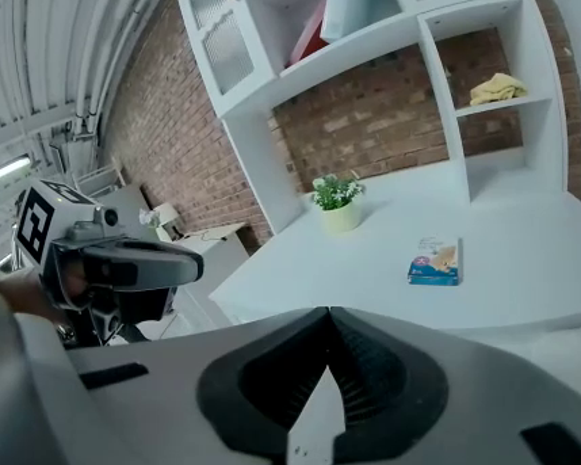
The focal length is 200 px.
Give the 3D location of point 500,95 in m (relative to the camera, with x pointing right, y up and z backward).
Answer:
(0.460, 0.304, -0.245)

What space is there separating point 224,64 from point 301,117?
1.318ft

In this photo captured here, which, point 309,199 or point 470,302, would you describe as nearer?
point 470,302

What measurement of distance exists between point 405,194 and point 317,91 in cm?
57.0

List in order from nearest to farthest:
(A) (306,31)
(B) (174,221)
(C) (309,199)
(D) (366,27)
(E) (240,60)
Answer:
(D) (366,27) < (A) (306,31) < (E) (240,60) < (C) (309,199) < (B) (174,221)

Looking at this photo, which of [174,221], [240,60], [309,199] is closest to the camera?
[240,60]

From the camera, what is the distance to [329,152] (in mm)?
872

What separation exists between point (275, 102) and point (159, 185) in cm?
181.7

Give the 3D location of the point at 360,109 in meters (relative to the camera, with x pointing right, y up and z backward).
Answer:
(0.269, 0.495, -0.694)

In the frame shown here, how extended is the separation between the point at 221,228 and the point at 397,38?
5.003 feet

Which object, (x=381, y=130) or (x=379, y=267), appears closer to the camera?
(x=379, y=267)

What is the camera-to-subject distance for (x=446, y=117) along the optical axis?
388mm

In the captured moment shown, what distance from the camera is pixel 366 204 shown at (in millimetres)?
742

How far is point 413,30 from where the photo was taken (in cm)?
32.8

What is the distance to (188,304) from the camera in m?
1.31

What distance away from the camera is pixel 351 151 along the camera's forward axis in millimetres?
813

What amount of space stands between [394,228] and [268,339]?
52.8 cm

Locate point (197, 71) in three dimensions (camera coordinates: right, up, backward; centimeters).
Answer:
(-63.2, 97.3, -103.2)

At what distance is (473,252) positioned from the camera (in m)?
0.30

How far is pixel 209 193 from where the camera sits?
1.56m

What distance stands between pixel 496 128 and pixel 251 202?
135.6 centimetres

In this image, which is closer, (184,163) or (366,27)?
(366,27)

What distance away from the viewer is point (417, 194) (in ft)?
2.00
